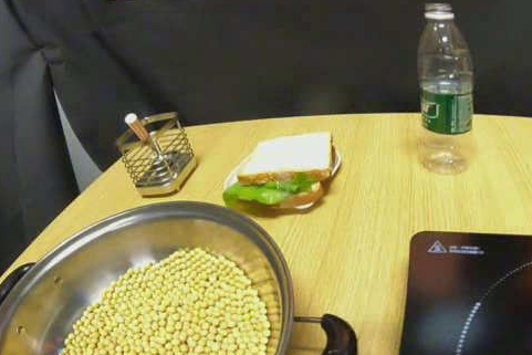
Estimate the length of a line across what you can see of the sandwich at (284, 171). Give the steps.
True size ≈ 10.8 cm
Endpoints: (235, 178), (332, 166)
Size in pixels = √((332 - 235)² + (178 - 166)²) = 98 px
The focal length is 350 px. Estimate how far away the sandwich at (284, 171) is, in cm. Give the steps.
Depth = focal length × true size / size in pixels = 350 × 10.8 / 98 = 38.6 cm
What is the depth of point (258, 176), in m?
0.386
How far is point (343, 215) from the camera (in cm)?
37.1
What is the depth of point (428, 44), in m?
0.287
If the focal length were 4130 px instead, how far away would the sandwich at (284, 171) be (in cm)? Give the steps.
Depth = focal length × true size / size in pixels = 4130 × 10.8 / 98 = 455.1 cm
